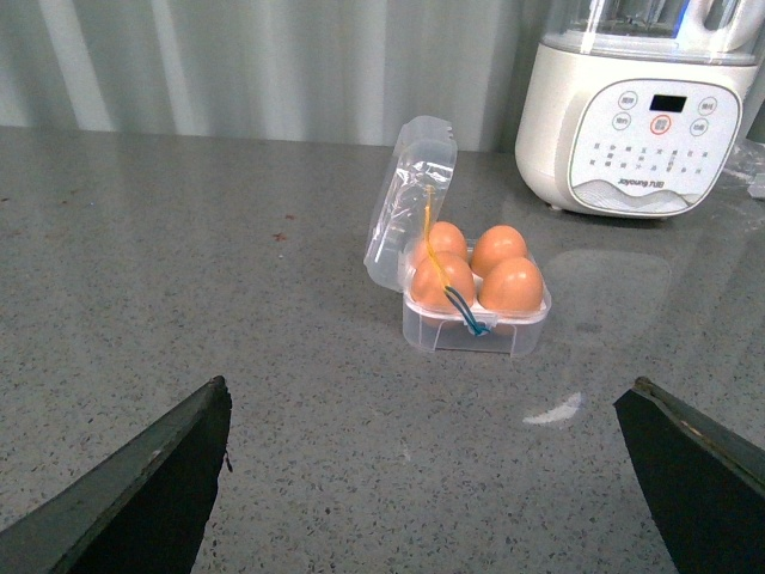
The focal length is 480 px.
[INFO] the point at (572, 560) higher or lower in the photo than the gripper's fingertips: Lower
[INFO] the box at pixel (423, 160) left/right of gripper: Right
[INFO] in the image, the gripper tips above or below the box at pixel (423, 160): Below
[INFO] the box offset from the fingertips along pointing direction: 20.3 cm
